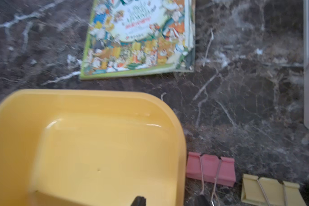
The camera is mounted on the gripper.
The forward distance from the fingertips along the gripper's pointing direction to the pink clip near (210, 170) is 0.06 m.
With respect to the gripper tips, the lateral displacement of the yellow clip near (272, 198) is 0.10 m right.
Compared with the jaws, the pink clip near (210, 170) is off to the right.
